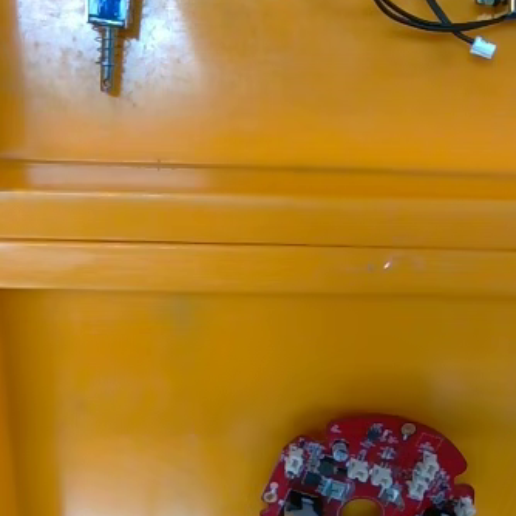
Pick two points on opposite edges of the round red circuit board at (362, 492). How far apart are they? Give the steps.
Actual span ≈ 8.5 cm
Opposite edges: (264, 506), (453, 481)
Apparent span = √((453 - 264)² + (506 - 481)²) = 191 px
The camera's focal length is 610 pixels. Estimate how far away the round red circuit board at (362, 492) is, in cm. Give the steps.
Depth = focal length × actual span / apparent span = 610 × 8.5 / 191 = 27.1 cm
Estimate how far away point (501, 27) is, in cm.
22.7
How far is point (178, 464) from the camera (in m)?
0.275
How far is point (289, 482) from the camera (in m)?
0.268
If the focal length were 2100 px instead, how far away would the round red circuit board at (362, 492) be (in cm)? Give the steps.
Depth = focal length × actual span / apparent span = 2100 × 8.5 / 191 = 93.5 cm
